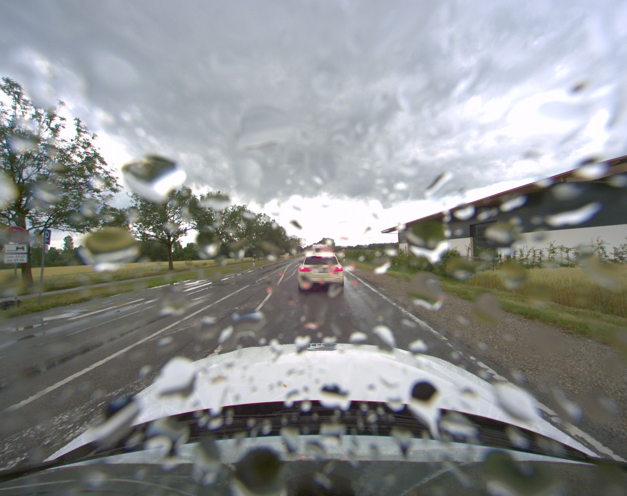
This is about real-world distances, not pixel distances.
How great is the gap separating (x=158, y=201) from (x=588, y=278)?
34.4m

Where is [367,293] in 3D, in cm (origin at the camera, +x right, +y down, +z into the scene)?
(191, 158, 865)

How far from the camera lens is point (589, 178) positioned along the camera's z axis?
18.8 metres

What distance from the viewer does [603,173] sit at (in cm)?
1880

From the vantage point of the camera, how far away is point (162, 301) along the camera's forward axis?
8791 millimetres

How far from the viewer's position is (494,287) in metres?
10.6

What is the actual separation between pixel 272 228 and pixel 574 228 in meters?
56.6

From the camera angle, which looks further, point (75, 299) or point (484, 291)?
point (75, 299)

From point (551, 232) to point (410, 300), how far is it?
93.1 feet

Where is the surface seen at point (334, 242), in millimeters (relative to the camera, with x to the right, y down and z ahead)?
(4630, -1062, 53096)

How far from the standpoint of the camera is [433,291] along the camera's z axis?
375 inches

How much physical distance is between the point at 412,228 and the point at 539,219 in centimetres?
3652

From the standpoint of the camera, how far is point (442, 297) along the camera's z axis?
8.43 metres

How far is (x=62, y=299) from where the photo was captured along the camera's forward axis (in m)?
11.0

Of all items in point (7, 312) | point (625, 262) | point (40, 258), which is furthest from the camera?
point (625, 262)

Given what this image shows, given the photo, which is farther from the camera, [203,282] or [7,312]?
[203,282]

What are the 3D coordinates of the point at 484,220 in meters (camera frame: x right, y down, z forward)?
(24.86, -3.89, 35.87)

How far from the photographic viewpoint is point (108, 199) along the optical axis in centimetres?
1986

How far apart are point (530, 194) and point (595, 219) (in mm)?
7449

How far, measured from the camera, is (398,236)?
74.0 meters

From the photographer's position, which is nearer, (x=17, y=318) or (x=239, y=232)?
(x=17, y=318)

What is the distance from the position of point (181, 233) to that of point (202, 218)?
3324 millimetres

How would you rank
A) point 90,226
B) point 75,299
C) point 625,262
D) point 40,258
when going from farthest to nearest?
point 90,226 > point 625,262 > point 75,299 > point 40,258
